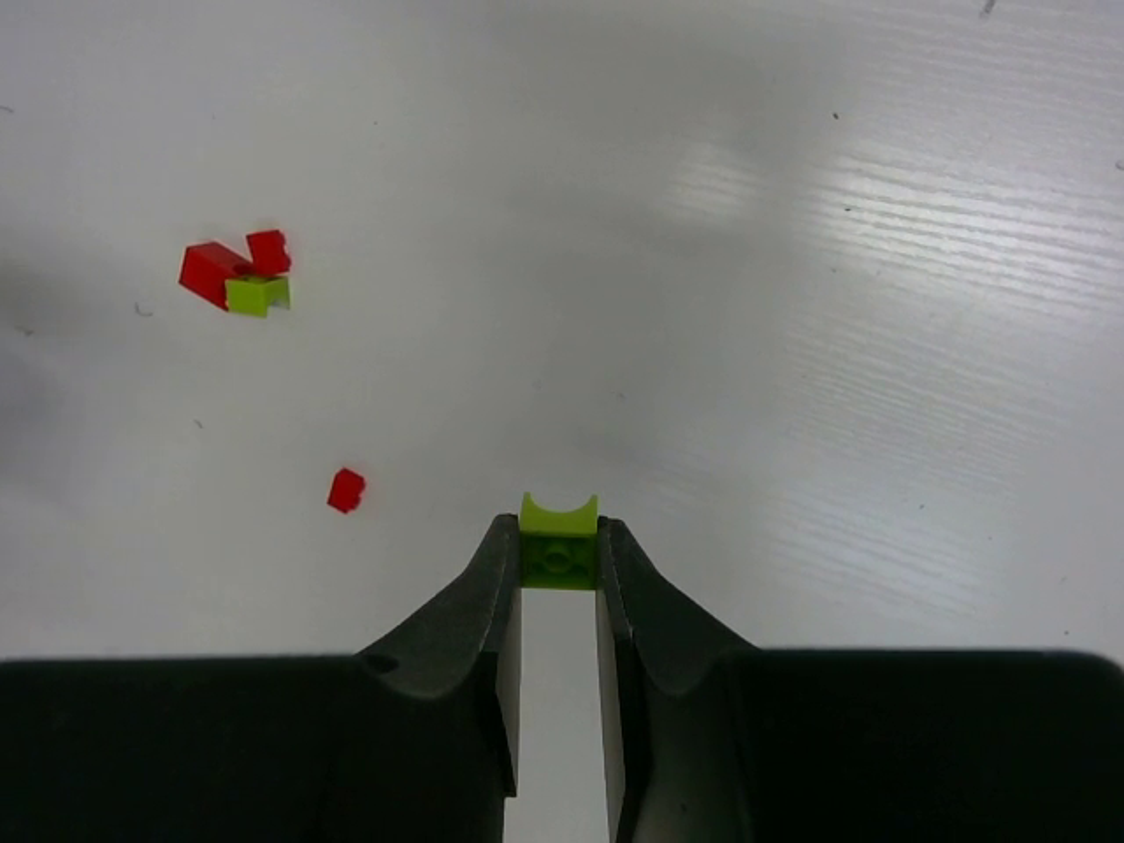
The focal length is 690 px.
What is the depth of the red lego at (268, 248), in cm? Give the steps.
Real span: about 1.6 cm
Opposite edges: (264, 232), (275, 274)
Apparent span = sqrt((275 - 264)^2 + (274 - 232)^2) = 43 px
Distance from the camera = focal length * real span / apparent span = 690 * 1.6 / 43 = 25.7 cm
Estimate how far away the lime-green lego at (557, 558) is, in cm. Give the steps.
Real span: about 1.5 cm
Opposite edges: (557, 587), (559, 513)
Apparent span = sqrt((559 - 557)^2 + (587 - 513)^2) = 74 px
Distance from the camera = focal length * real span / apparent span = 690 * 1.5 / 74 = 14.0 cm
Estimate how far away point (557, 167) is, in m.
0.224
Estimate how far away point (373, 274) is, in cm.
25.4
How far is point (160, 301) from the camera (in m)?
0.283
